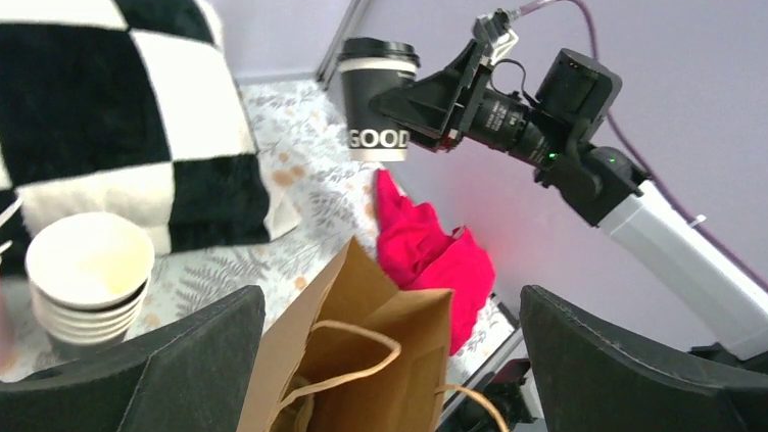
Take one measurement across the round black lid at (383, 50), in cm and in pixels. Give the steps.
Physical span: about 7.3 cm
Edges: (342, 47), (414, 53)
Span in the image = sqrt((414 - 342)^2 + (53 - 47)^2) = 72 px
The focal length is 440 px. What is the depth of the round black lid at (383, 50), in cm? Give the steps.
Depth = focal length * physical span / span in the image = 440 * 7.3 / 72 = 44.6 cm
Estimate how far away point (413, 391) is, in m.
0.379
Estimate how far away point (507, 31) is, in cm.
46.0
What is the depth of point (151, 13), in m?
0.537
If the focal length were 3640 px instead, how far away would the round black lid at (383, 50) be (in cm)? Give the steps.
Depth = focal length * physical span / span in the image = 3640 * 7.3 / 72 = 369.1 cm
